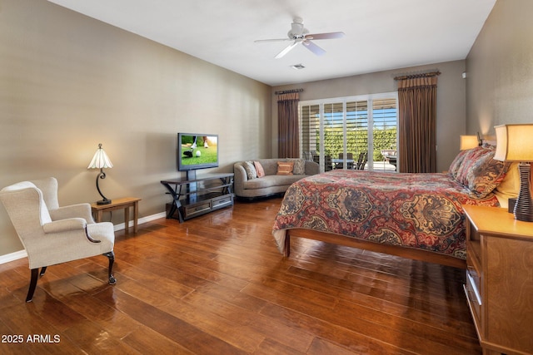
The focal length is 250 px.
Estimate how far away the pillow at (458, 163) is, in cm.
315.9
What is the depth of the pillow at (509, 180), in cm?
188.1
